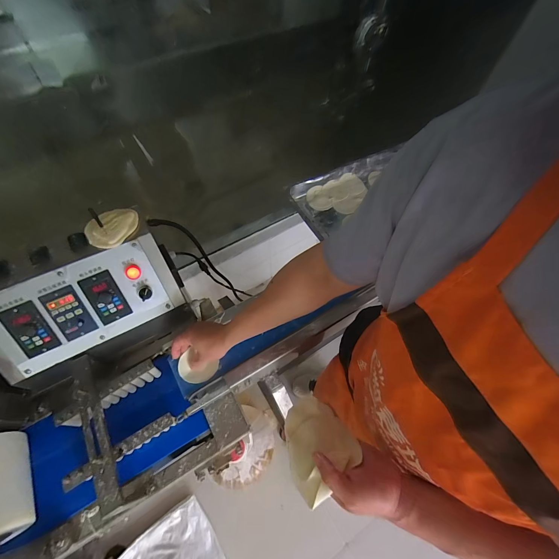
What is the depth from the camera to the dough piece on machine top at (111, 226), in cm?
54.1
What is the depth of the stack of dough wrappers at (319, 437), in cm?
38.0
